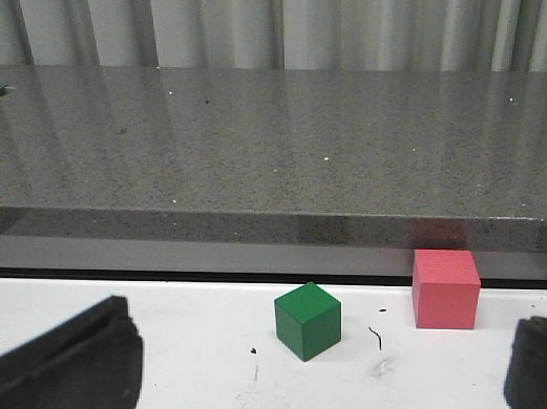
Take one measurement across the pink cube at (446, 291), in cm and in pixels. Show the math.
Real span ≈ 8.1 cm
Opposite edges: (446, 250), (446, 327)
Apparent span = 327 - 250 = 77 px
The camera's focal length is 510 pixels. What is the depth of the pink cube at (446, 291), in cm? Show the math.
Distance from the camera = focal length × real span / apparent span = 510 × 8.1 / 77 = 53.6 cm
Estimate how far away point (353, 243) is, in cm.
57.3
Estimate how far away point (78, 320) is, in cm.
8.5
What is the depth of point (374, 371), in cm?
48.6
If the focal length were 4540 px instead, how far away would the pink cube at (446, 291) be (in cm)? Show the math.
Distance from the camera = focal length × real span / apparent span = 4540 × 8.1 / 77 = 477.6 cm
